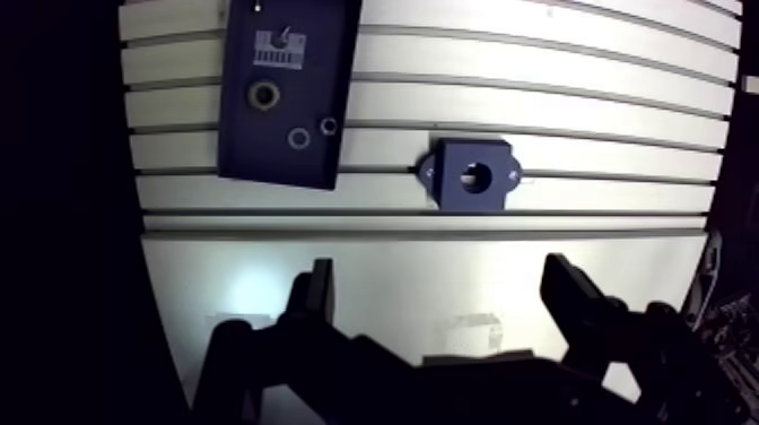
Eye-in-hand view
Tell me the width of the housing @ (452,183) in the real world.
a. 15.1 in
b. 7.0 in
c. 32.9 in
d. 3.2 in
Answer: d. 3.2 in
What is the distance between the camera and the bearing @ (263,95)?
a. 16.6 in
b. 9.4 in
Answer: a. 16.6 in
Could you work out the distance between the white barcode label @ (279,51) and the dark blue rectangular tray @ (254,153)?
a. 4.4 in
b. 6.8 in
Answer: a. 4.4 in
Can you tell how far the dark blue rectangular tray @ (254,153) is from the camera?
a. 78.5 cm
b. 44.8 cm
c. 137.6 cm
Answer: b. 44.8 cm
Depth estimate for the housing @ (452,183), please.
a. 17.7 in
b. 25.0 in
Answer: a. 17.7 in
